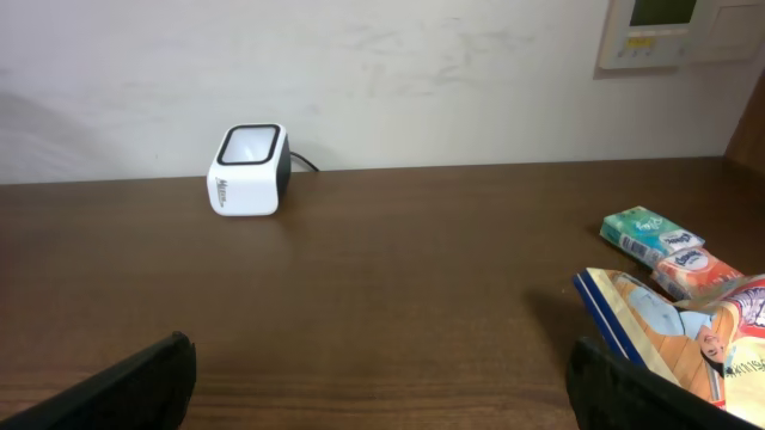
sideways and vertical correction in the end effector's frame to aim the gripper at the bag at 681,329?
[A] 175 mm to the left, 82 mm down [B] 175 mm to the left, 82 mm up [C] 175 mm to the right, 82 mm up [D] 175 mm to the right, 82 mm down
[D] 175 mm to the right, 82 mm down
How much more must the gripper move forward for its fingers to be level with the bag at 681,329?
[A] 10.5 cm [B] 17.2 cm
[A] 10.5 cm
